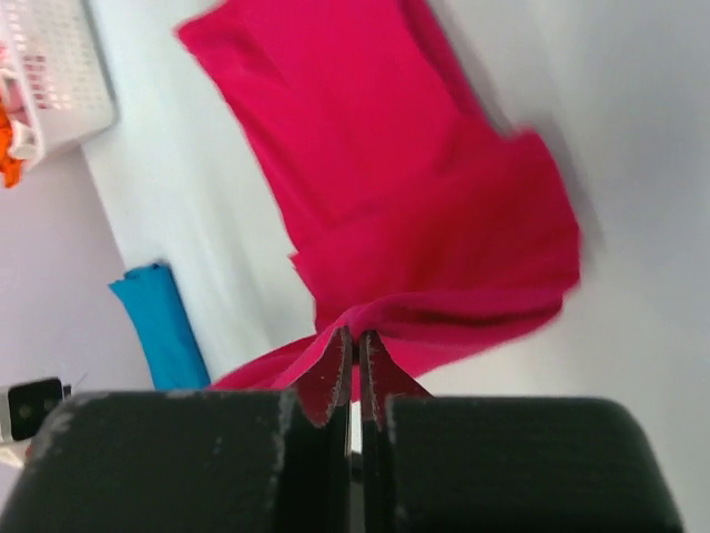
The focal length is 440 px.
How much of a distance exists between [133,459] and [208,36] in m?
0.385

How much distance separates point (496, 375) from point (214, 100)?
32.7 centimetres

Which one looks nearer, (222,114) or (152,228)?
(222,114)

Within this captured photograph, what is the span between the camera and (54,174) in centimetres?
74.9

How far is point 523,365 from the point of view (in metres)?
0.264

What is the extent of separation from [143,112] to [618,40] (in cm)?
48.9

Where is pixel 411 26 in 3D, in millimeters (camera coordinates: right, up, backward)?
(26, 126, -223)

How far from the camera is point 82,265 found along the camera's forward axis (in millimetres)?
772

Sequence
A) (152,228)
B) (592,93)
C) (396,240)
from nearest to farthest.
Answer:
(592,93) → (396,240) → (152,228)

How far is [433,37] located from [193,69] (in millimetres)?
260

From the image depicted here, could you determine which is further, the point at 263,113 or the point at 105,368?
the point at 105,368

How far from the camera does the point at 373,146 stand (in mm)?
267

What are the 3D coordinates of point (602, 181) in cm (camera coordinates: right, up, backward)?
(10.8, 3.9, -19.2)

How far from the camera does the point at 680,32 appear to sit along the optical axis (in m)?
0.155

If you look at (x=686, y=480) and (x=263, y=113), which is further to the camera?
(x=263, y=113)

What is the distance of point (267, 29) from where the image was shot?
0.970ft

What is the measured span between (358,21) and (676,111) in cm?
16.5

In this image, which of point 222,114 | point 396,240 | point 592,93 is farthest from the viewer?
point 222,114

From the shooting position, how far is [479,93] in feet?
0.707

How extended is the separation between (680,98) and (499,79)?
0.244ft

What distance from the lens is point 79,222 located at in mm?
770

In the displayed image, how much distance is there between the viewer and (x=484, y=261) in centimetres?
24.1

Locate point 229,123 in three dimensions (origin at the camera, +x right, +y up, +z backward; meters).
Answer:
(-0.116, 0.129, -0.384)
